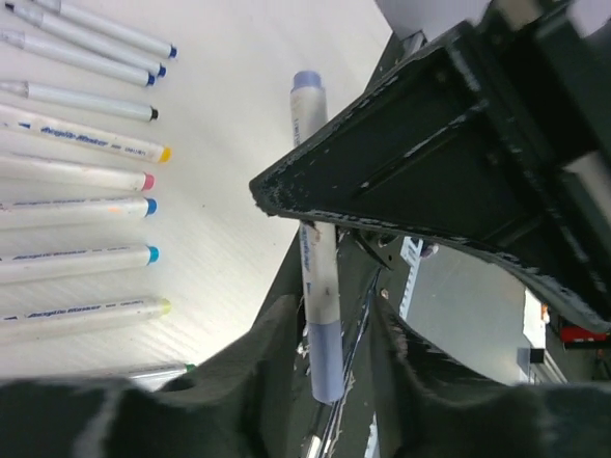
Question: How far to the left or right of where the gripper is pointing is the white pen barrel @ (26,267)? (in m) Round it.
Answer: left 0.15

